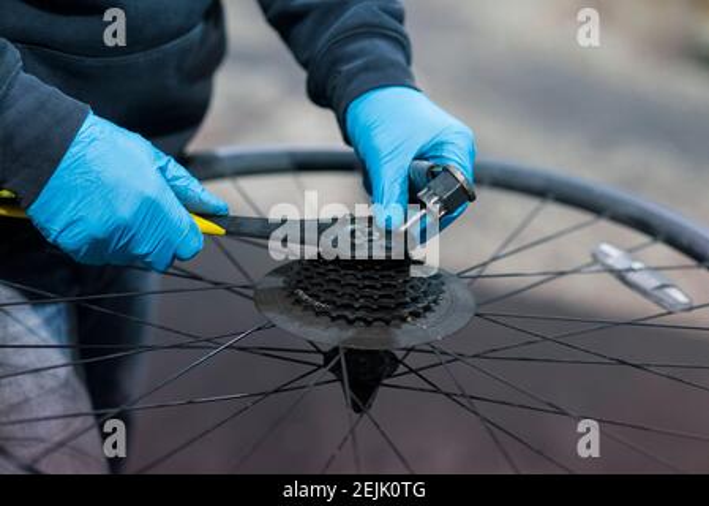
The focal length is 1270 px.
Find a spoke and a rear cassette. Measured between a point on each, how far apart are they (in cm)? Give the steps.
Spoke: pixel (559, 410), depth ≈ 86.7 cm
Rear cassette: pixel (365, 302), depth ≈ 84.9 cm
Offset in the image plane ≈ 15.2 cm
Depth offset = 86.7 − 84.9 = 1.8 cm
Total distance = √(offset in the image plane² + depth offset²) = √(15.2² + 1.8²) = 15.3 cm
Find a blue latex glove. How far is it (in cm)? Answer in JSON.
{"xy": [122, 201], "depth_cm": 85.7}
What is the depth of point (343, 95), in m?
1.017
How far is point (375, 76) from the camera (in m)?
1.006
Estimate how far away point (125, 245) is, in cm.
87.8
